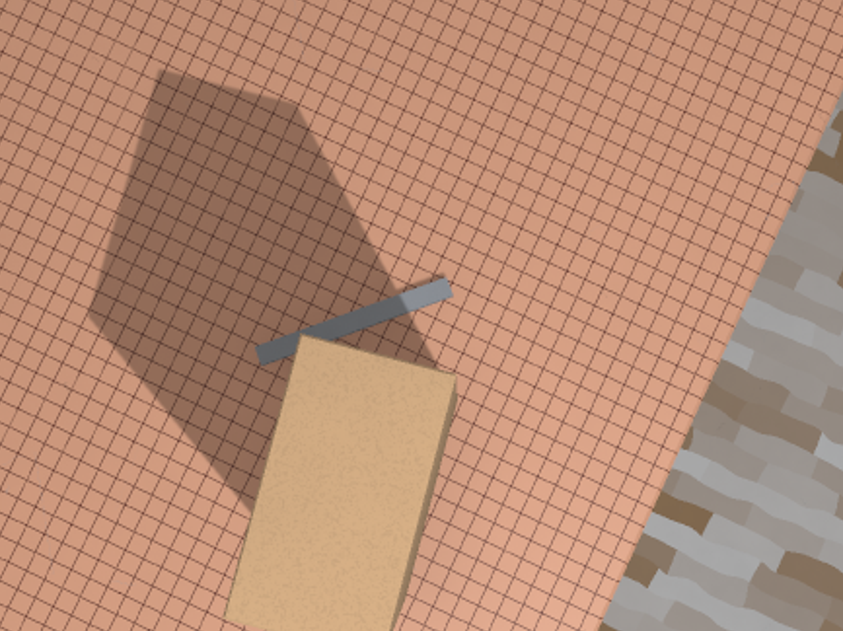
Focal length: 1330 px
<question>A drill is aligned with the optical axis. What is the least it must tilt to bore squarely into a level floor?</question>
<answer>7 degrees</answer>
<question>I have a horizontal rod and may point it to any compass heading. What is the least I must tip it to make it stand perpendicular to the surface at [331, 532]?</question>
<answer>90 degrees</answer>
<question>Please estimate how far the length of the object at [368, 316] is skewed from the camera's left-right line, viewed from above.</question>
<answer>20 degrees</answer>
